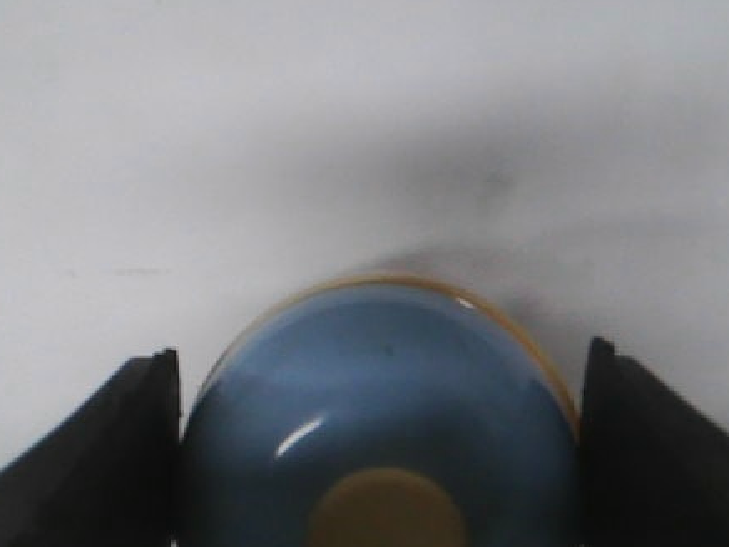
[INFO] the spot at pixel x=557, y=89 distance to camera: 183 mm
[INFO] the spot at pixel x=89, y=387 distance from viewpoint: 189 mm
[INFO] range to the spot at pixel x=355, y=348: 100 mm
